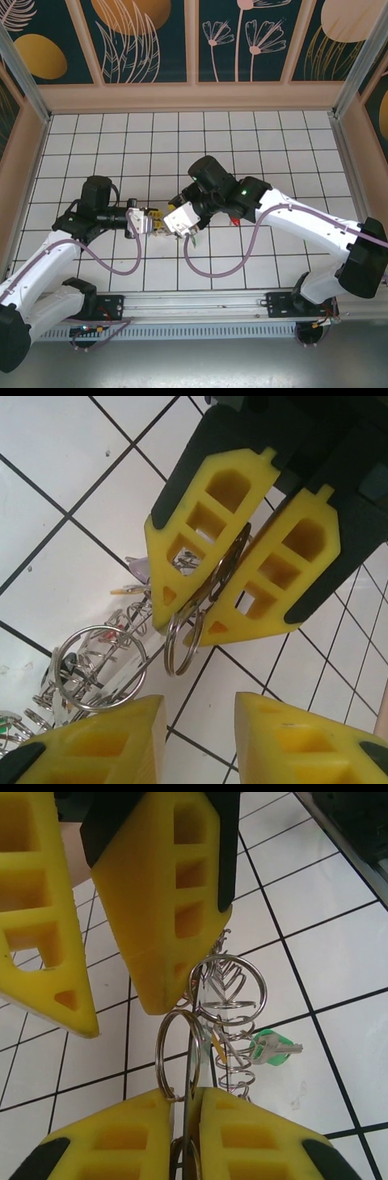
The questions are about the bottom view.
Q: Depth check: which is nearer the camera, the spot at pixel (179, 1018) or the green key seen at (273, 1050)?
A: The green key seen at (273, 1050).
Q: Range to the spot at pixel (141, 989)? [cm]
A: 10.4 cm.
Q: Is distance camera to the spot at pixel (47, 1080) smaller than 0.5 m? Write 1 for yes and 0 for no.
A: 1
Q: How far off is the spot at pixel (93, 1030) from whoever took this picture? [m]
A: 0.081 m.
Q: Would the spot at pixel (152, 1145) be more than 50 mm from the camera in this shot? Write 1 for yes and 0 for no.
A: 1
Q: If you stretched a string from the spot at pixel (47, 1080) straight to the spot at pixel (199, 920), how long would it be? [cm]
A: 37.6 cm.
